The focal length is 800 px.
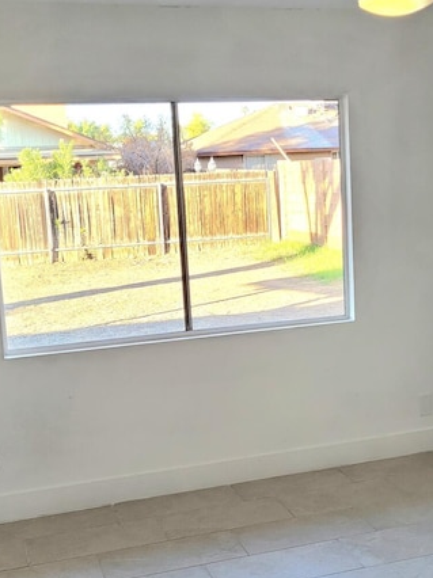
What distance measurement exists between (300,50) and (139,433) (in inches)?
81.7

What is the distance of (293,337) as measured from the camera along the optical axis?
416 centimetres

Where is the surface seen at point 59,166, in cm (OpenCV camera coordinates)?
(-73, -57, 383)

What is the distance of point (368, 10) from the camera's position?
224 cm

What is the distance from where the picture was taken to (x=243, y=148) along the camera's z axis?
161 inches

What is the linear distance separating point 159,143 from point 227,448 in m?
1.58

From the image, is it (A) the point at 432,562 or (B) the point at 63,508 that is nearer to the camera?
(A) the point at 432,562

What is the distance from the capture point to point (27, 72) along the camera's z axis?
12.1 feet

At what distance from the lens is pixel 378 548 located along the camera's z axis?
3.31m

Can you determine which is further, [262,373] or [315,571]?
[262,373]

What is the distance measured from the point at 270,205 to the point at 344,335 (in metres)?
0.79

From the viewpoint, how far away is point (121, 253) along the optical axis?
13.0 feet

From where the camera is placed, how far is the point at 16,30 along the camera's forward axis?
12.0 ft

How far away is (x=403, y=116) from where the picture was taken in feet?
13.8

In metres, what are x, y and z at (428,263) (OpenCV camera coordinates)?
(1.16, -0.14, 4.31)

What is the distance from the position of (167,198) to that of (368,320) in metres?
1.25

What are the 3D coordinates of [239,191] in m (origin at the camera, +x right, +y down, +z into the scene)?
(0.12, -0.49, 4.10)

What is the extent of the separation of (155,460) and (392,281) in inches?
61.7

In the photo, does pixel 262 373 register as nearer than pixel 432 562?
No

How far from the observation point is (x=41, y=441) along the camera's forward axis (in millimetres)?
3869

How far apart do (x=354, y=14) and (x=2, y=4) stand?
1.70m
